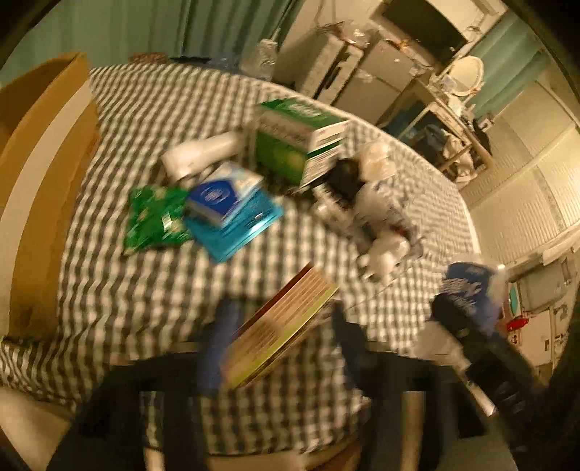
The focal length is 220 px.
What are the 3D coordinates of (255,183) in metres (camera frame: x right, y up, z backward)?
(-0.027, 0.070, -0.236)

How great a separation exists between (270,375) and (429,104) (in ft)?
6.146

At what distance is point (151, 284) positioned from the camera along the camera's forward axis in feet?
0.622

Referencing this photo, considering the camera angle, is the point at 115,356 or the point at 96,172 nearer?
the point at 115,356

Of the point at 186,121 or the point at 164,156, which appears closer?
the point at 164,156

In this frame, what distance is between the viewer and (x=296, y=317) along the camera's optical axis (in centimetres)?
14.2

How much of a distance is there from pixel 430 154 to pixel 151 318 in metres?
1.802

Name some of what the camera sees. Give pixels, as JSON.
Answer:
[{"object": "flat yellow-and-red box", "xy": [283, 326]}]

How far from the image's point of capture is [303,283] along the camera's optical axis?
6.02 inches

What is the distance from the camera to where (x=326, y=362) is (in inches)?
8.52

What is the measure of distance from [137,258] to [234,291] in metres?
0.106

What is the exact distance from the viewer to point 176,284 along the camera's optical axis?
7.83 inches

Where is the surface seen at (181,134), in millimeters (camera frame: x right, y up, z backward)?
(-138, 157, -259)

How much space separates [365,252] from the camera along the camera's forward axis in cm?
28.0

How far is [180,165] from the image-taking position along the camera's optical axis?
216mm

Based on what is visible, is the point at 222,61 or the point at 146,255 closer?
the point at 146,255

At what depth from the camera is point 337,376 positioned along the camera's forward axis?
8.36 inches

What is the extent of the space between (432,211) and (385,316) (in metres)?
0.274
